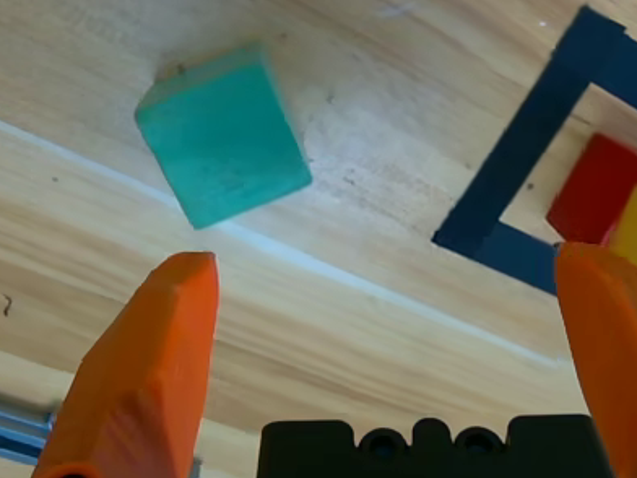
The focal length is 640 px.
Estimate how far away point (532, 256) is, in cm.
26.7
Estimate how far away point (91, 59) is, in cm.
21.1
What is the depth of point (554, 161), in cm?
24.9
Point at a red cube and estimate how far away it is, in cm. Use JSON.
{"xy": [589, 205], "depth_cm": 23.5}
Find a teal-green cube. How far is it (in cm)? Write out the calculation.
Position in the image: (213, 124)
Opposite edges: (160, 162), (284, 114)
Size in the image = sqrt((284 - 160)^2 + (162 - 114)^2) = 133 px
True size: about 3.9 cm
Distance from the camera = focal length * true size / size in the image = 640 * 3.9 / 133 = 18.8 cm
